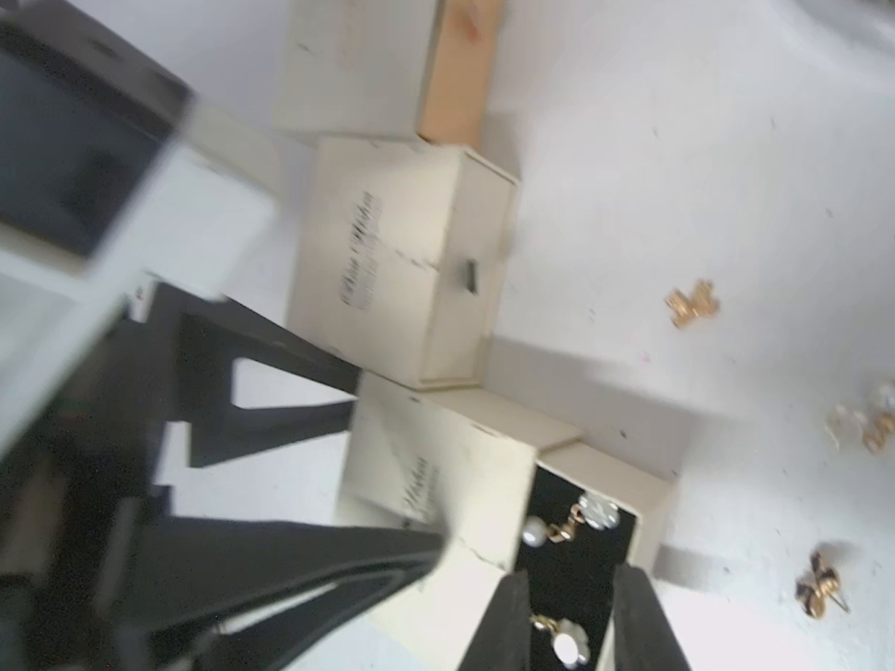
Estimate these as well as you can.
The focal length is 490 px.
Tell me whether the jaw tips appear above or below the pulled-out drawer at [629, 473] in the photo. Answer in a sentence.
In the photo, the jaw tips are below the pulled-out drawer at [629, 473].
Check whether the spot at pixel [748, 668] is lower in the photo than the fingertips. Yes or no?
Yes.
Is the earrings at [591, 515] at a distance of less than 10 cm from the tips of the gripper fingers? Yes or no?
yes
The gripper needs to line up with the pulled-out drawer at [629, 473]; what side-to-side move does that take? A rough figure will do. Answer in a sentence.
I need to move sideways to line up with the pulled-out drawer at [629, 473], and the move is 3 cm right.
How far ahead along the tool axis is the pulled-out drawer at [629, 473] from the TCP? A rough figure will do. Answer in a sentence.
The approach-axis offset between the TCP and the pulled-out drawer at [629, 473] is 5 cm.
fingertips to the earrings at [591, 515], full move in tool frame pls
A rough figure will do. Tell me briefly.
Shift 2 cm right, 3 cm down and 5 cm forward.
